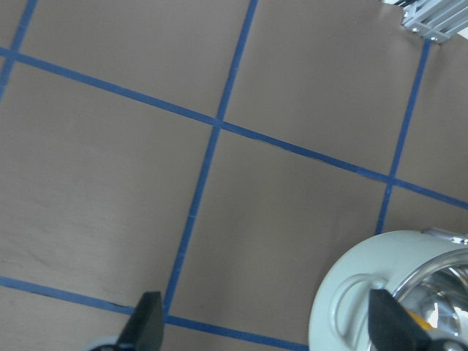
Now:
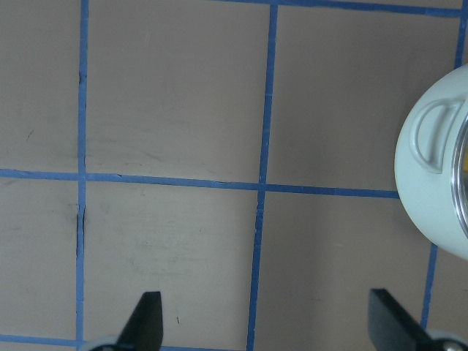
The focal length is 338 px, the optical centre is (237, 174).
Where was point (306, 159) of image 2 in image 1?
[218, 295]
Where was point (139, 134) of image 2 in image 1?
[30, 230]
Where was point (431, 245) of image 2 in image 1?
out of view
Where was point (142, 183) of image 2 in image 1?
[16, 289]
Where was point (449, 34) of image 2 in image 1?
[377, 195]
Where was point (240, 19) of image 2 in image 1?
[180, 132]
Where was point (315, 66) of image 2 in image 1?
[247, 197]
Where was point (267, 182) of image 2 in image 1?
[169, 313]
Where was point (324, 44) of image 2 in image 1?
[259, 178]
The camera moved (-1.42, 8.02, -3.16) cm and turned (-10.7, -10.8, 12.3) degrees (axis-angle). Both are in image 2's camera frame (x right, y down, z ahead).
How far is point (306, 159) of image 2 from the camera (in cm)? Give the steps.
Same point in image 1: (218, 295)
Lens distortion: small
With the camera's turn undone = (218, 295) rotated by (10.7, 10.8, -12.3) degrees = (300, 223)
Parallax in y = 223 - 159 = 64 px
Pixels from centre = 223 - 174 = 49 px
Depth = (focal length · move down - pixels from centre · move ahead) / parallax = (338 · 8.02 - 49 · (-3.16)) / 64 = (2710.76 - (-154.84)) / 64 = 2865.6 / 64 = 44.8 cm
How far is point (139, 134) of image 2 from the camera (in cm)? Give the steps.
Same point in image 1: (30, 230)
Lens distortion: small
With the camera's turn undone = (30, 230) rotated by (10.7, 10.8, -12.3) degrees = (121, 196)
Parallax in y = 196 - 134 = 62 px
Pixels from centre = 196 - 174 = 22 px
Depth = (focal length · move down - pixels from centre · move ahead) / parallax = (338 · 8.02 - 22 · (-3.16)) / 62 = (2710.76 - (-69.52)) / 62 = 2780.28 / 62 = 44.8 cm
